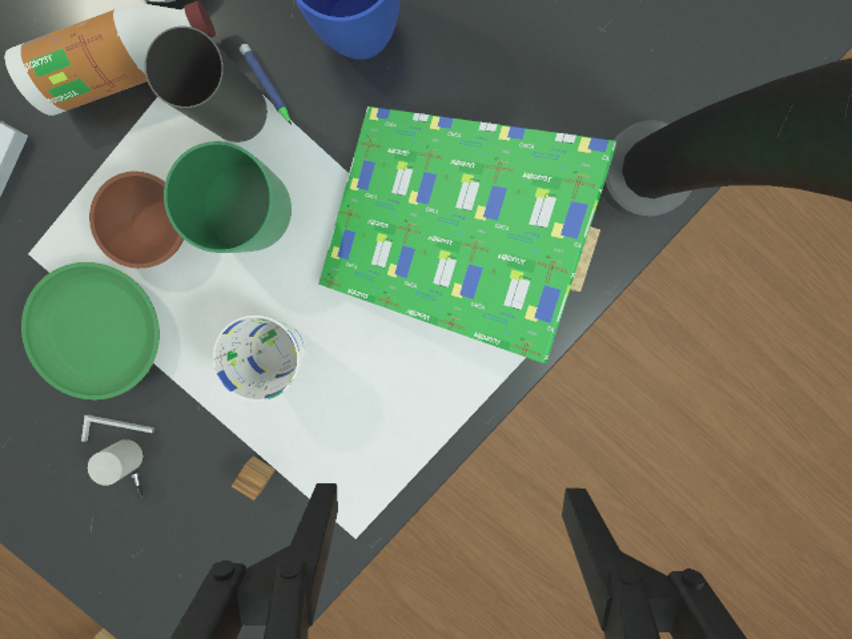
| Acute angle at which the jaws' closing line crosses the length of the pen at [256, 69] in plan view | 57° |
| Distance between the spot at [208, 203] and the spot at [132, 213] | 3.2 inches |
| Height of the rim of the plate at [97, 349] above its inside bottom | 0.6 inches |
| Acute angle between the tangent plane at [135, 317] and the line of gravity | 89° |
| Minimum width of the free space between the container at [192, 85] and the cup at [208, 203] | 0.7 inches |
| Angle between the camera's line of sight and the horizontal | 85° |
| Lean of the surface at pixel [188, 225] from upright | 3° |
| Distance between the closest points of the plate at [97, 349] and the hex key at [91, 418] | 1.1 inches |
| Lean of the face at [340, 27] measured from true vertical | 0° |
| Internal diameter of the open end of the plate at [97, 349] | 5.1 inches |
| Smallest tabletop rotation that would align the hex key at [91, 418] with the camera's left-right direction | 11° |
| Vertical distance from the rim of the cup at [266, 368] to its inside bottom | 2.8 inches |
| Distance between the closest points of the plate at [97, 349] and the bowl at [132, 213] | 0.5 inches |
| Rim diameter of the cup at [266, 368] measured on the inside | 2.9 inches |
